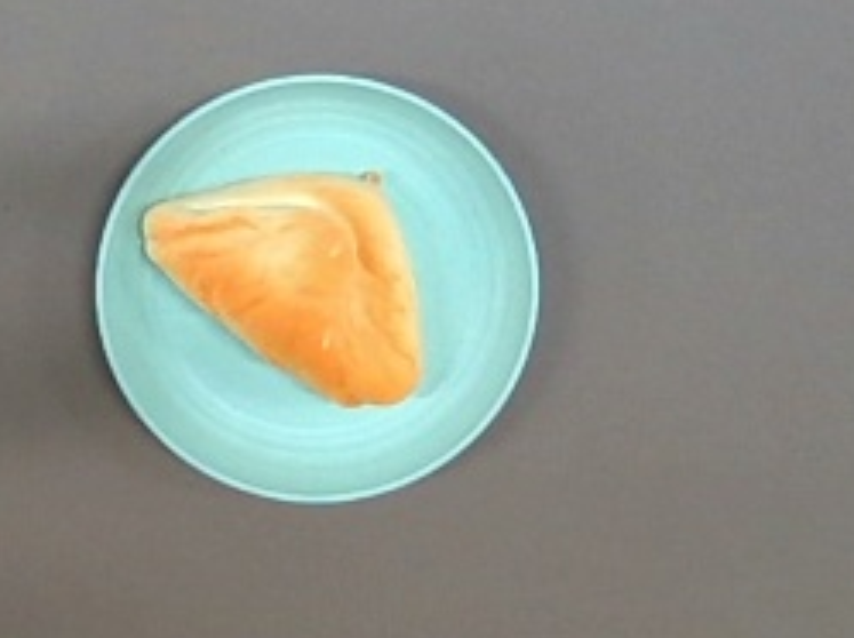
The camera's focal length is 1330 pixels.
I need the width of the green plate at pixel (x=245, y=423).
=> Maybe 0.201 metres.
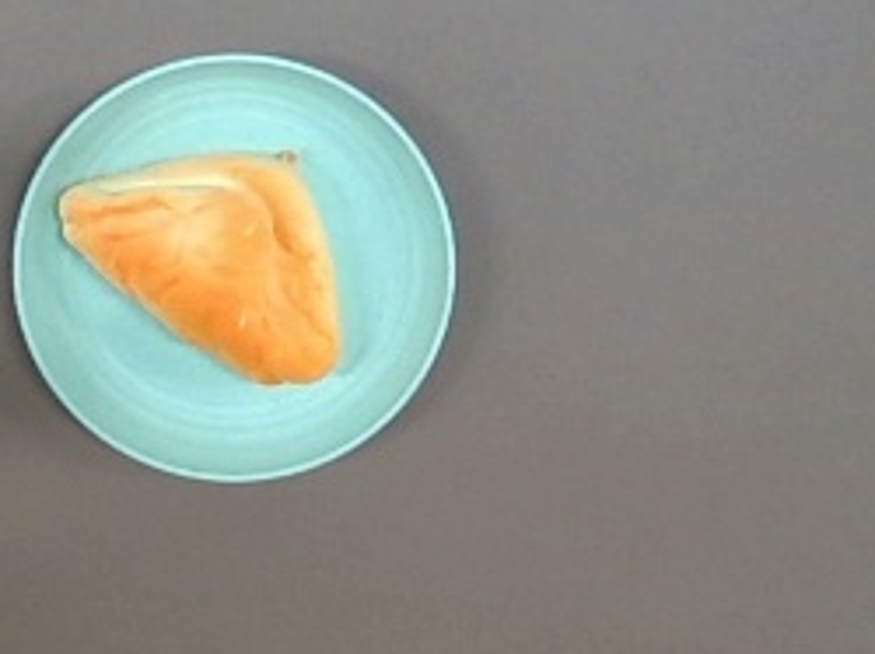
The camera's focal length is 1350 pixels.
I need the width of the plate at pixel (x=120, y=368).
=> Maybe 0.200 metres.
